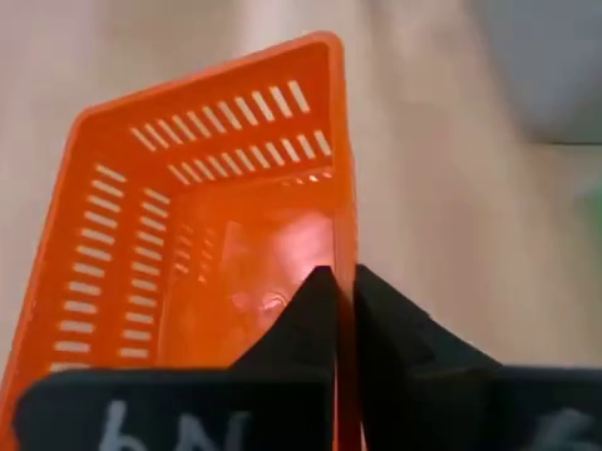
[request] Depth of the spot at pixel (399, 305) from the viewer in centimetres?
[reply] The camera is 8.3cm from the spot at pixel (399, 305).
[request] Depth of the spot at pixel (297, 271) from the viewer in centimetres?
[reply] The camera is 16.2cm from the spot at pixel (297, 271).
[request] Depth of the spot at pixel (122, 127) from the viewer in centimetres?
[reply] The camera is 15.8cm from the spot at pixel (122, 127).
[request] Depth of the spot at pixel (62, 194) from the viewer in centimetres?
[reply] The camera is 14.2cm from the spot at pixel (62, 194).
